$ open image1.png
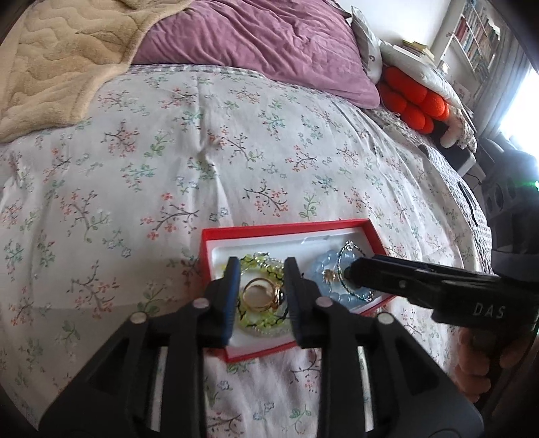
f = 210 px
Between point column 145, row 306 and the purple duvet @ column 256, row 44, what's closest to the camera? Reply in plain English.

The closer one is point column 145, row 306.

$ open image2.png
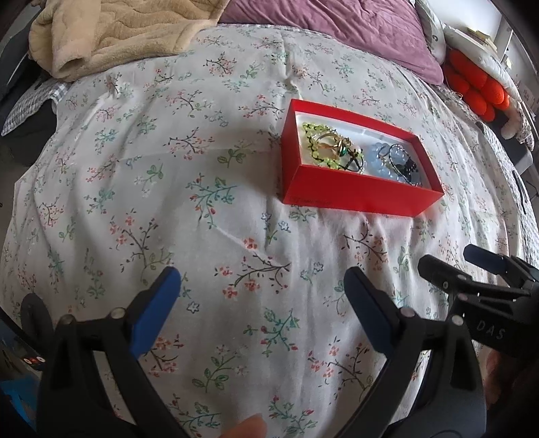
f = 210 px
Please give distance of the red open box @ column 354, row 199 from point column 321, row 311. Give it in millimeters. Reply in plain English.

roughly 105mm

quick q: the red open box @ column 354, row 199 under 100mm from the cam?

No

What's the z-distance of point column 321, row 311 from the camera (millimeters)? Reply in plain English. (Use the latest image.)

159mm from the camera.

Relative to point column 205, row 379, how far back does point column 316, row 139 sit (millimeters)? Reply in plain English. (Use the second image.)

It's 69mm deeper.

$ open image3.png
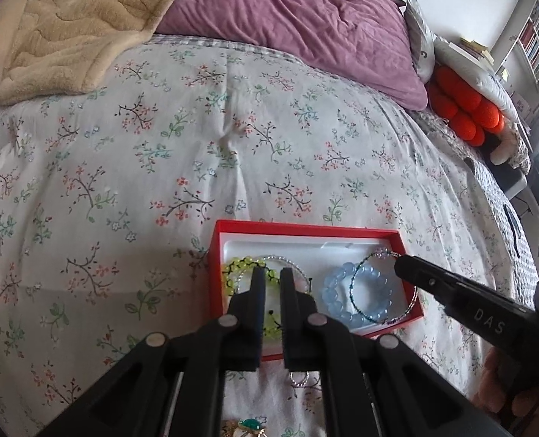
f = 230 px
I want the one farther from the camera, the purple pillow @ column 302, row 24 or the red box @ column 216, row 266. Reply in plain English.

Probably the purple pillow.

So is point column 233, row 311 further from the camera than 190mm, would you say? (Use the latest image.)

No

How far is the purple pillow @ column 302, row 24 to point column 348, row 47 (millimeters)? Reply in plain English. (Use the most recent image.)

It's about 137mm.

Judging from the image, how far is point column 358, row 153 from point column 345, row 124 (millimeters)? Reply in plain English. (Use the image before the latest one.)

Approximately 41mm.

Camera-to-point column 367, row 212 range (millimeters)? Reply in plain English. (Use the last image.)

It's roughly 281mm from the lens.

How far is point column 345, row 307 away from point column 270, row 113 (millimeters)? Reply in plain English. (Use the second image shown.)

They're about 231mm apart.

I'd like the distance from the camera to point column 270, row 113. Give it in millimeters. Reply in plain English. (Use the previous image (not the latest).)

About 238mm.

